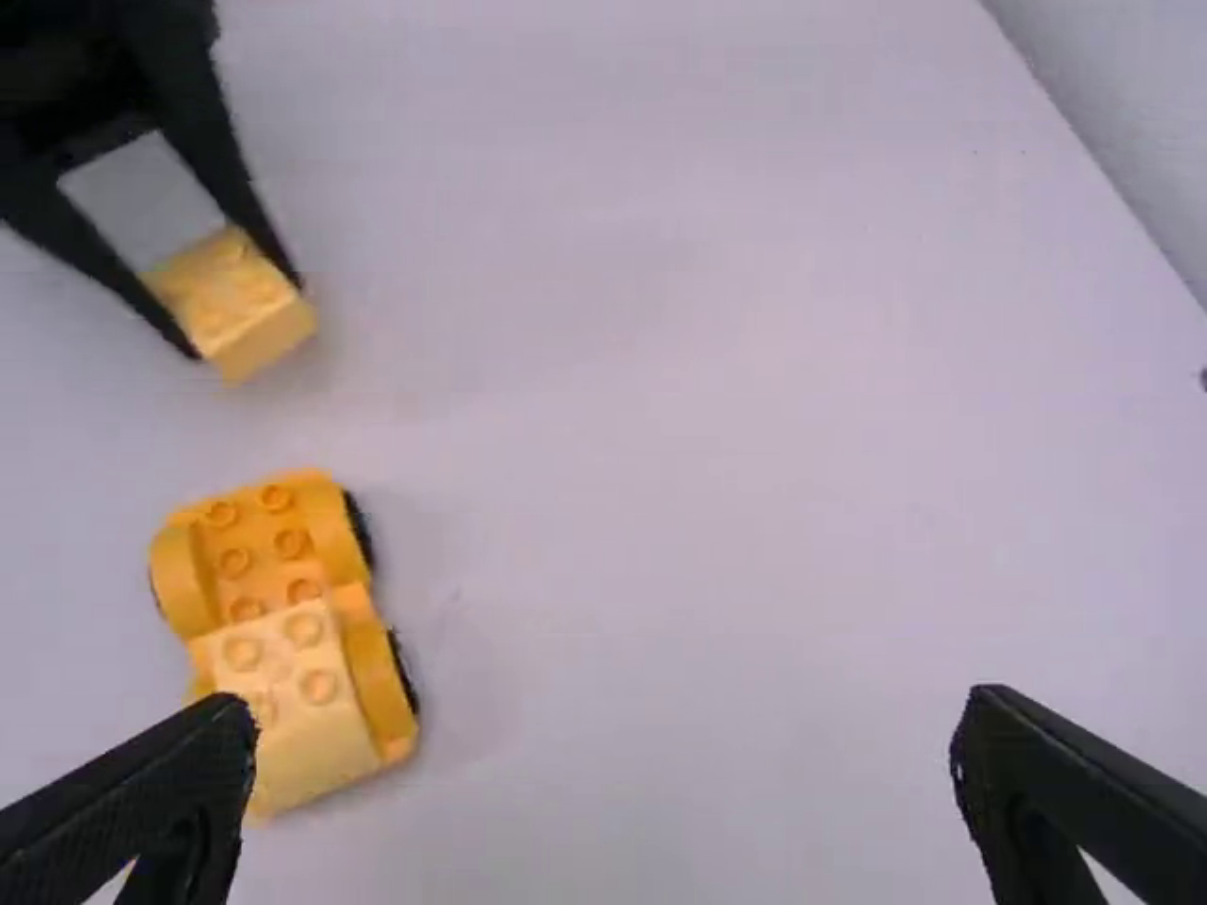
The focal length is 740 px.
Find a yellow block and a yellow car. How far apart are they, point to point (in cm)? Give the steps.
Yellow block: pixel (236, 306), depth ≈ 22.0 cm
Yellow car: pixel (261, 570), depth ≈ 21.9 cm
Gap in the image plane ≈ 7.9 cm
Depth gap = 22.0 - 21.9 = 0.1 cm
Total distance = √(gap in the image plane² + depth gap²) = √(7.9² + 0.1²) = 7.9 cm
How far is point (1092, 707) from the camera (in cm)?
26.2
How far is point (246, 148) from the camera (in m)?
0.311
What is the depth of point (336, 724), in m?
0.190
